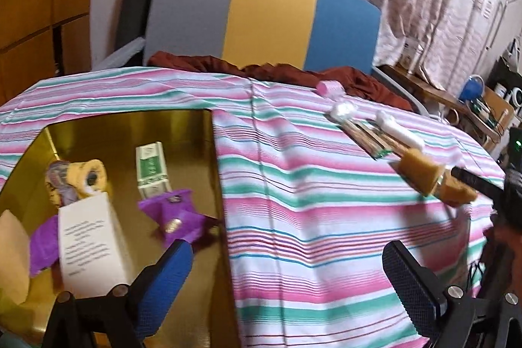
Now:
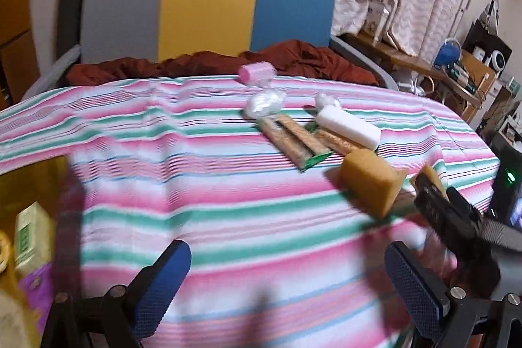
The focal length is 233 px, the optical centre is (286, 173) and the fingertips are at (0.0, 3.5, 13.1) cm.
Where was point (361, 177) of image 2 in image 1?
[417, 164]
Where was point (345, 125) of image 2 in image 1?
[401, 132]
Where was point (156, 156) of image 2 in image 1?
[269, 132]
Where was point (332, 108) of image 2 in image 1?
[390, 121]
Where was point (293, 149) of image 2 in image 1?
[369, 144]
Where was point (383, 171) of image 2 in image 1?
[431, 160]
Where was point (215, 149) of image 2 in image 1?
[315, 135]
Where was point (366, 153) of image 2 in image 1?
[418, 151]
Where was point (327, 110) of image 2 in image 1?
[387, 121]
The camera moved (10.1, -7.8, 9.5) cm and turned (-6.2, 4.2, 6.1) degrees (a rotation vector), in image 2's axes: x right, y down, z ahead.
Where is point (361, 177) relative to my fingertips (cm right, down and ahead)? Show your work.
Match in image 1: (417, 164)
Lens distortion: too large to triangulate
Depth ≈ 26.0 cm
Right of the camera ≈ 8.6 cm
Down from the camera ≈ 0.5 cm
From the fingertips = (right, down, depth) − fingertips = (8.6, 0.5, 26.0) − (0.0, 3.5, 13.1) = (8.6, -3.0, 12.9) cm
Between the fingers? no
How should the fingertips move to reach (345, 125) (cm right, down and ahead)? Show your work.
Match in image 1: (401, 132)
Lens distortion: too large to triangulate
Depth ≈ 32.1 cm
Right of the camera ≈ 8.5 cm
Down from the camera ≈ -6.9 cm
From the fingertips = (right, down, depth) − fingertips = (8.5, -6.9, 32.1) − (0.0, 3.5, 13.1) = (8.5, -10.4, 19.0) cm
Between the fingers? no
